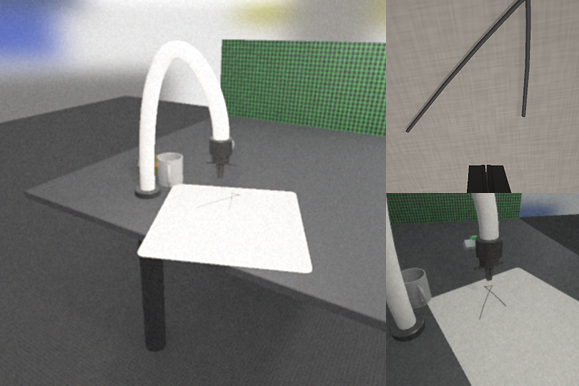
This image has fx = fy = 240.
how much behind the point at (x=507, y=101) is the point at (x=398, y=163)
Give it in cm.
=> 3.6
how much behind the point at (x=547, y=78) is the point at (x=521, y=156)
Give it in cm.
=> 5.2
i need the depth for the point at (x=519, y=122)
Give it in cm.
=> 21.7
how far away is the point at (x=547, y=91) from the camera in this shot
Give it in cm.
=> 19.9
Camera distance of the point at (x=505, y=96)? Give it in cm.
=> 19.9
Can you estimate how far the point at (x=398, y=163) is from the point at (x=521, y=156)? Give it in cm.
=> 12.3
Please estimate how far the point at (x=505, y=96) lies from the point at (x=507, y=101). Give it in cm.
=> 0.5
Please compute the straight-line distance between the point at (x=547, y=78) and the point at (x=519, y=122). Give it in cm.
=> 4.7
